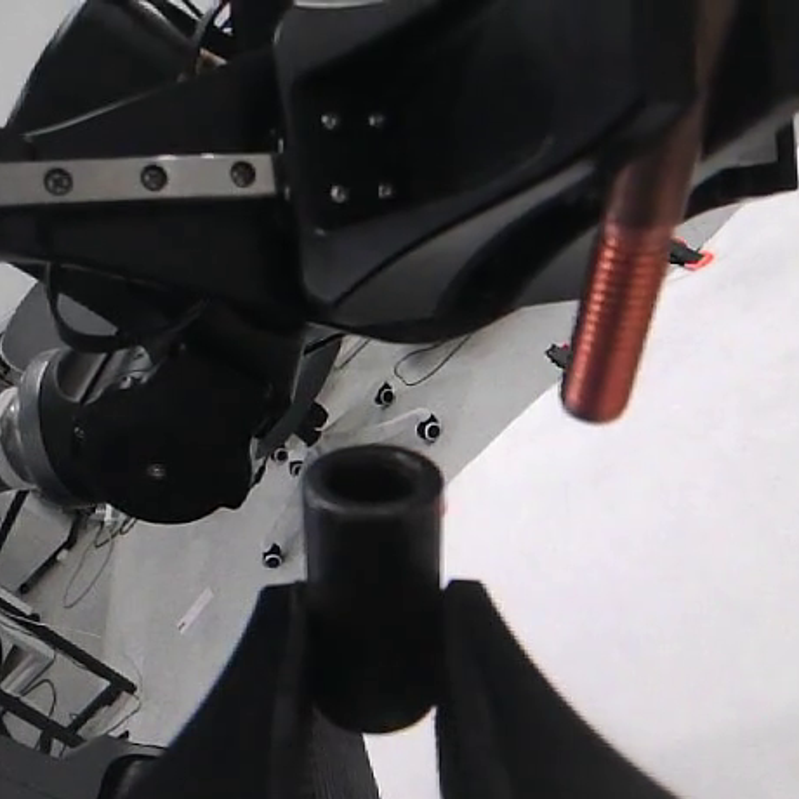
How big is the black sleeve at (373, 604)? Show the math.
Actual size ~ 3.5 cm
Edges: (373, 445), (373, 733)
Apparent size = 733 - 445 = 288 px
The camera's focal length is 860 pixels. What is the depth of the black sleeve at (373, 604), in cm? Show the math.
Distance from the camera = focal length * actual size / apparent size = 860 * 3.5 / 288 = 10.5 cm
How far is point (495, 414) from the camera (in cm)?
217.9
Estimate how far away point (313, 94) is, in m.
0.127
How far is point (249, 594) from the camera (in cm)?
243.4
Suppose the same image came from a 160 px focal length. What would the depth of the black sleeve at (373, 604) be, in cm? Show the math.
Distance from the camera = focal length * actual size / apparent size = 160 * 3.5 / 288 = 1.9 cm
